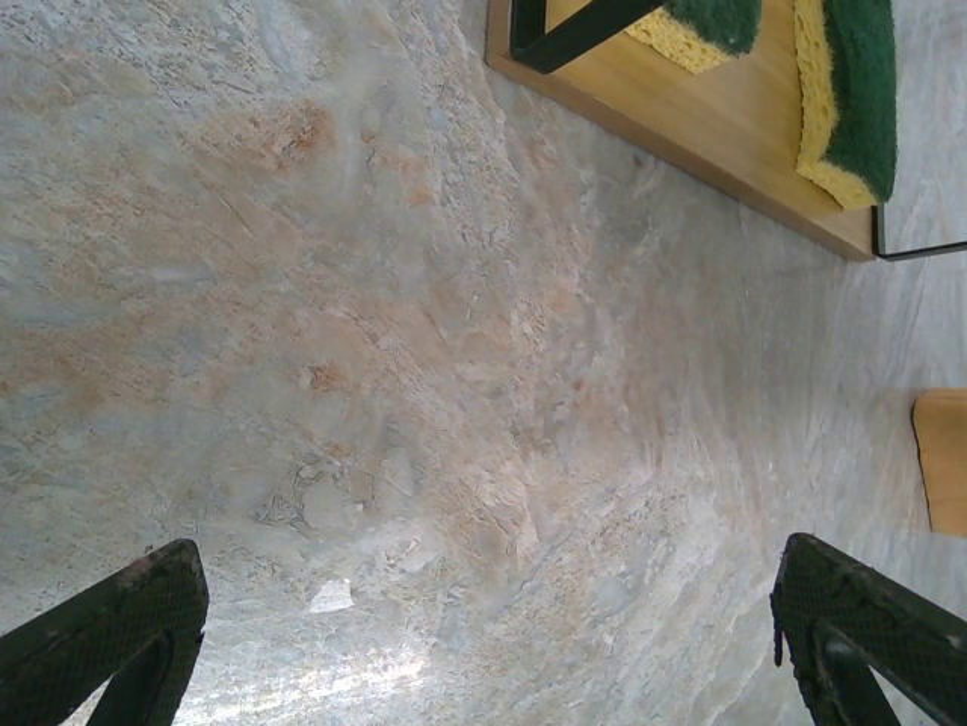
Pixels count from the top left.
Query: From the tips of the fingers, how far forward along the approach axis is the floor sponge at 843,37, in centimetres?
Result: about 24.7 cm
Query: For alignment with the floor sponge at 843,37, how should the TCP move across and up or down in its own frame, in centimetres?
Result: right 16.8 cm, then up 8.3 cm
